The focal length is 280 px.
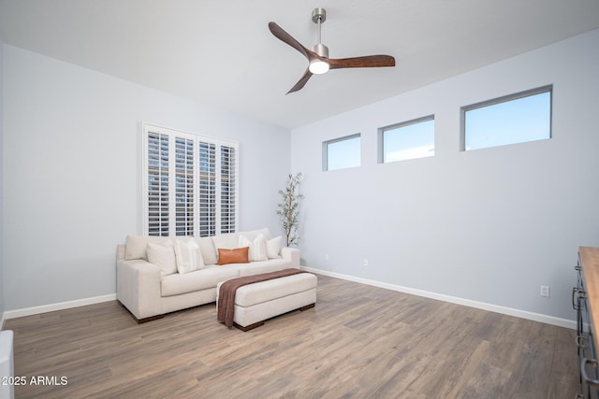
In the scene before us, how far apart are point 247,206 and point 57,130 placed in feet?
10.0

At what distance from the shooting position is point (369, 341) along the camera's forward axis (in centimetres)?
269

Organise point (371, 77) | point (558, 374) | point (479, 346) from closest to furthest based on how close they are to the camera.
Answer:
point (558, 374) < point (479, 346) < point (371, 77)

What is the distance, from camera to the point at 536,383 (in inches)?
80.3

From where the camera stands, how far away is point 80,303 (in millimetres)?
3643

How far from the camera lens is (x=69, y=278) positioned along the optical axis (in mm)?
3578

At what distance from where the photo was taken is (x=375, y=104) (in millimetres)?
4805

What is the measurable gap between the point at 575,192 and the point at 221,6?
13.4ft

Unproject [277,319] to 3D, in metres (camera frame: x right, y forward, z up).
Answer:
(-0.26, 3.27, -1.41)

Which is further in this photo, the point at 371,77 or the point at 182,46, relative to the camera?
the point at 371,77

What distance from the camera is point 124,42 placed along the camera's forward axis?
311 cm

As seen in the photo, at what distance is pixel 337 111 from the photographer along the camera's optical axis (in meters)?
5.25

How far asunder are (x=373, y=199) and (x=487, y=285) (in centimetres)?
198

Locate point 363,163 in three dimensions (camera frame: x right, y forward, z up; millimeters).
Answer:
(1143, 4938, 651)

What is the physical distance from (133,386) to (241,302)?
1150mm

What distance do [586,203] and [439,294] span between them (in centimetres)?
197

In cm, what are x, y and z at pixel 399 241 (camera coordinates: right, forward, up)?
(158, 440, -67)

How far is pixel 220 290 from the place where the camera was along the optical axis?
321 centimetres

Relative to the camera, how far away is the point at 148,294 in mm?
3129

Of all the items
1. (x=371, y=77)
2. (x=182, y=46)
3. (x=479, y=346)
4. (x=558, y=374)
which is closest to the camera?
(x=558, y=374)

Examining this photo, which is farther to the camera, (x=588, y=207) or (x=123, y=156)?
(x=123, y=156)

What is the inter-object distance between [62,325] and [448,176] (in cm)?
508

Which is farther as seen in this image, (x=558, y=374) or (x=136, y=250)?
(x=136, y=250)
